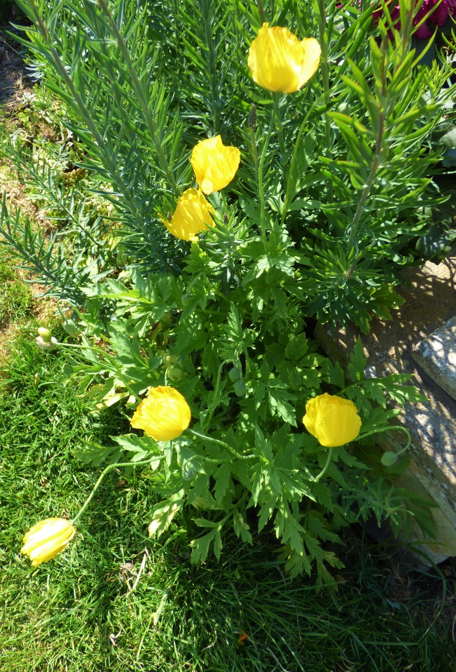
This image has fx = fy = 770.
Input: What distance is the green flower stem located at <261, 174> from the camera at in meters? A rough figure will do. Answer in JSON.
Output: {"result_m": 0.55}
